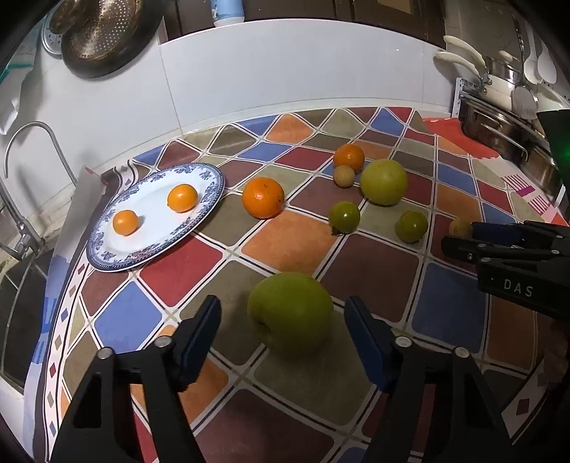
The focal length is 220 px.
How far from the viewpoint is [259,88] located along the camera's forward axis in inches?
13.32

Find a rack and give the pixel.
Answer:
(457, 98)

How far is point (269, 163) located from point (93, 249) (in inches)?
10.84

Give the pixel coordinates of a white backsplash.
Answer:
(285, 71)

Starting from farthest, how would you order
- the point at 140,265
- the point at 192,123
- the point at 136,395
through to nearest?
the point at 192,123
the point at 140,265
the point at 136,395

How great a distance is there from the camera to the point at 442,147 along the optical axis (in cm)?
32.0

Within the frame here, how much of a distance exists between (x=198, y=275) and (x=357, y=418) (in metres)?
0.162

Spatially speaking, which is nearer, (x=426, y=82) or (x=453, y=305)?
(x=453, y=305)

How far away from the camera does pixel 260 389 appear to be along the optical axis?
0.111 metres

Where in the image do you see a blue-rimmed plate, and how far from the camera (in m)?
(106,256), 0.195 m

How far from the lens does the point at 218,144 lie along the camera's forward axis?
1.191 ft

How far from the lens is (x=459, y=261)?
0.153 m

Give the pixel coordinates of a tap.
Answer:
(28, 234)

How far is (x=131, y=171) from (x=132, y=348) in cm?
36.5

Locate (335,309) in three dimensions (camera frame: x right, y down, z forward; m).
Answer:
(0.037, 0.047, 0.144)

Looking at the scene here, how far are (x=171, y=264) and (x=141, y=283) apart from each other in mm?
37

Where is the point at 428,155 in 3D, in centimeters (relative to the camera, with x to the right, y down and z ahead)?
(25.3, -15.2, 29.8)

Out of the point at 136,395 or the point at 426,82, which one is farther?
the point at 426,82

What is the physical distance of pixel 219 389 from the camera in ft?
0.366

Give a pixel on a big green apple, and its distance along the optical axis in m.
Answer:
[290,313], 0.102 m

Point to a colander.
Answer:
(103, 32)

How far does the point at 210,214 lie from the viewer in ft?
0.771

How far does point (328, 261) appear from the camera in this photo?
0.568ft
